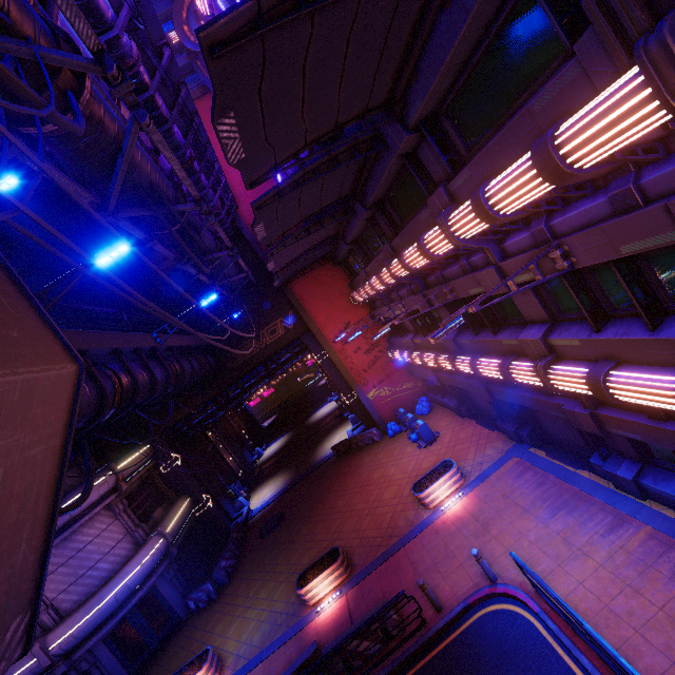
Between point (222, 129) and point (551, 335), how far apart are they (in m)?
8.75

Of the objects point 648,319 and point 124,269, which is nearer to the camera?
point 648,319

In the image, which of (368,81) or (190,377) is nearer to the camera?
(368,81)

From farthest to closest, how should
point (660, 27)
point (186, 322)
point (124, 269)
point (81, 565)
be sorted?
point (124, 269) → point (186, 322) → point (81, 565) → point (660, 27)

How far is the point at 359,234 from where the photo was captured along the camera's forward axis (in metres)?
17.3

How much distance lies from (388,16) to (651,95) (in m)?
4.18

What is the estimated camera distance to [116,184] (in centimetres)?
692

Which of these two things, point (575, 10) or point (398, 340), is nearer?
point (575, 10)

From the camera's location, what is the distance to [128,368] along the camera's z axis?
37.6 ft

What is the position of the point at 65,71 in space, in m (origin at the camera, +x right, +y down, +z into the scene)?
(-4.03, -3.95, 5.01)

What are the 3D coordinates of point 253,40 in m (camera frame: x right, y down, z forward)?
(-1.06, -3.75, 4.27)

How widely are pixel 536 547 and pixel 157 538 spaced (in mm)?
18810

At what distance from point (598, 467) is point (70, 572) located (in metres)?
22.7

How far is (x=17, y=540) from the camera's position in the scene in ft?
16.6

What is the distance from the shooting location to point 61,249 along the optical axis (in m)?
19.9

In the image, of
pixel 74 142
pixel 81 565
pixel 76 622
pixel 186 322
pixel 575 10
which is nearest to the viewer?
pixel 575 10

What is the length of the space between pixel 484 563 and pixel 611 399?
19.9 ft

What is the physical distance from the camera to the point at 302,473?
27234 mm

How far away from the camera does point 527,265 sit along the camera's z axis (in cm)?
659

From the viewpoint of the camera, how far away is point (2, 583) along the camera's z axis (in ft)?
16.1

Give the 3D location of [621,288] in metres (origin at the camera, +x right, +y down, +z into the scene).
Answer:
(5.84, -1.01, 6.94)

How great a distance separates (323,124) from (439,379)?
581 inches

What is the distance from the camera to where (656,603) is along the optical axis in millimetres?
7266
